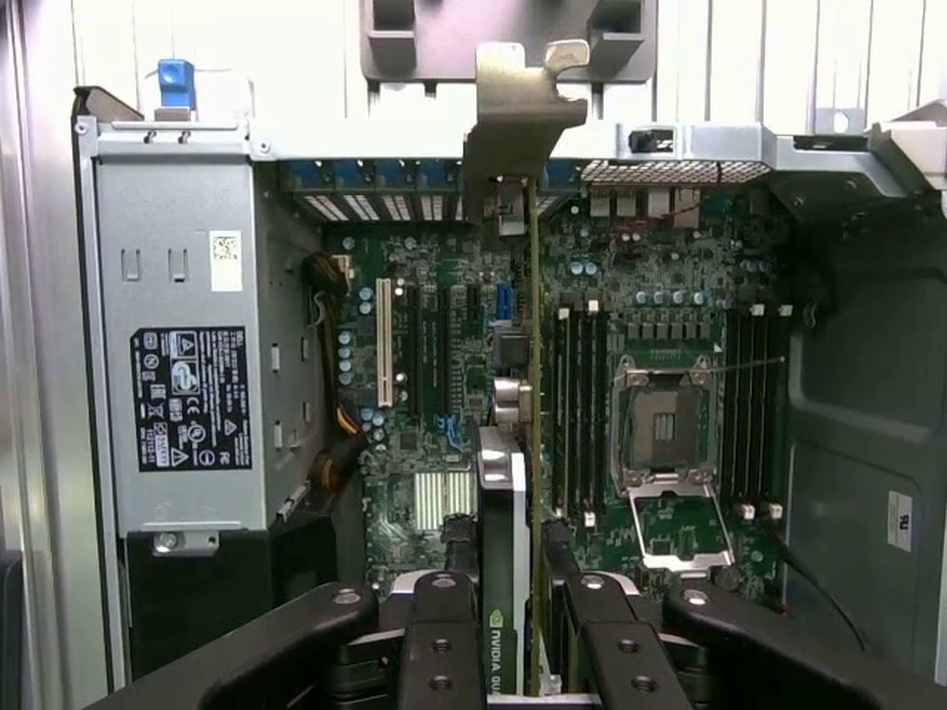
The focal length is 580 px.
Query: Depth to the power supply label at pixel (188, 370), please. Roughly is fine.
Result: About 25 cm.
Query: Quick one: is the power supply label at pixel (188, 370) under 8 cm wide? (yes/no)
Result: yes
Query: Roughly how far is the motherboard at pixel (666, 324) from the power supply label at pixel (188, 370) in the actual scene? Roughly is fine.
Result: approx 31 cm
